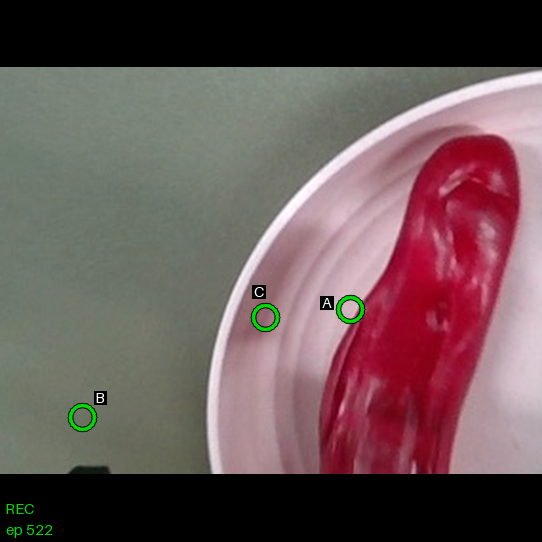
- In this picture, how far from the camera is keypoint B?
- Approx. 0.25 metres
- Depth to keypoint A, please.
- Approx. 0.20 metres
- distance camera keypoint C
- Approx. 0.20 metres
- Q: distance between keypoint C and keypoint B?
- Approx. 0.08 metres
